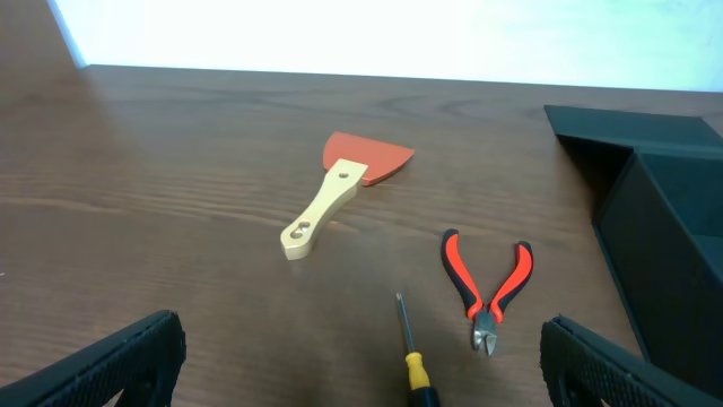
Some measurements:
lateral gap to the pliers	0.087 m to the right
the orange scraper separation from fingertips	0.302 m
